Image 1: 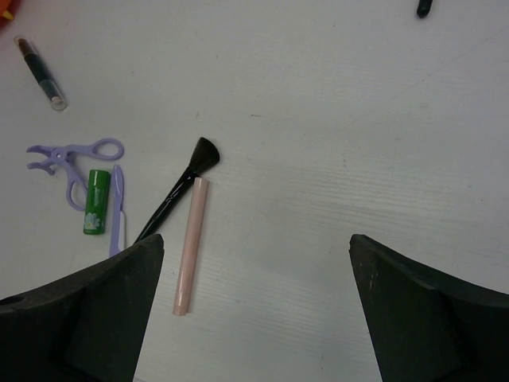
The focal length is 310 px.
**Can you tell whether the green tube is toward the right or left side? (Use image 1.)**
Left

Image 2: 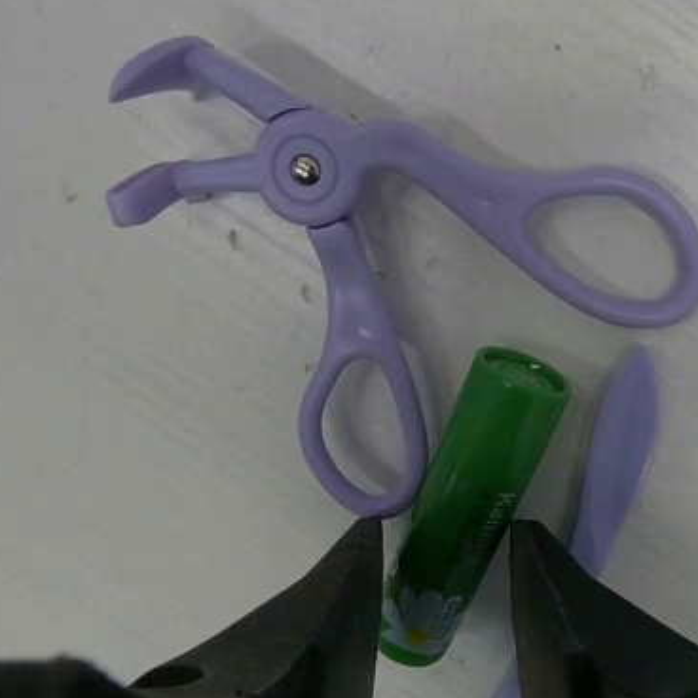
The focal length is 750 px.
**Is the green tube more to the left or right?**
Right

